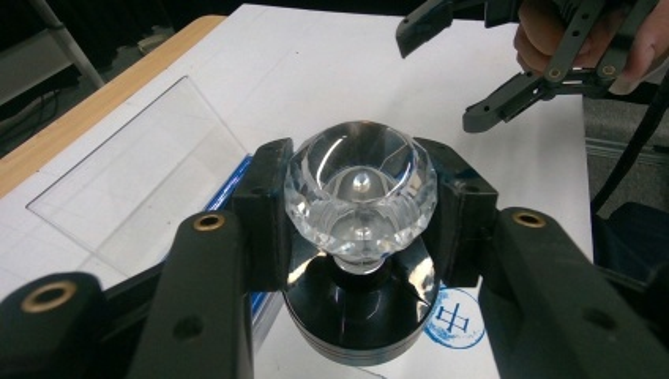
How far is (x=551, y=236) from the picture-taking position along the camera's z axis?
0.070m

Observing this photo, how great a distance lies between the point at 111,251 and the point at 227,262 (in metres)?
0.262

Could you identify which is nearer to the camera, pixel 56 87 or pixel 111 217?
pixel 111 217

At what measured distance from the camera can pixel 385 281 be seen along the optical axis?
100mm

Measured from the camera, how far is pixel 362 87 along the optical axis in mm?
389

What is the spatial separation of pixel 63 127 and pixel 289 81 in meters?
0.289

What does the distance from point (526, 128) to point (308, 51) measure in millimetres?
283

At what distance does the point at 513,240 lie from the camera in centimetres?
6.9

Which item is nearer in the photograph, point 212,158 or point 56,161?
point 212,158

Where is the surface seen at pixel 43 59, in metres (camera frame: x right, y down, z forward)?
(-1.227, -0.550, 1.431)

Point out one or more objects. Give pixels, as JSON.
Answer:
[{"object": "stamp", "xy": [360, 196]}]

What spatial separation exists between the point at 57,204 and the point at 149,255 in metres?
0.083

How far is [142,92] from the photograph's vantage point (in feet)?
1.399

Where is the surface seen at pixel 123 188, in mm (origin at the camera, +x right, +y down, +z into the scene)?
(-146, -1, 235)

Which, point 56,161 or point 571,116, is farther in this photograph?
point 56,161

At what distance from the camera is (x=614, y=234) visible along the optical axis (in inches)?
11.43

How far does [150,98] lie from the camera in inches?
16.33

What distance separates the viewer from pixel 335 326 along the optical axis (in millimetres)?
94
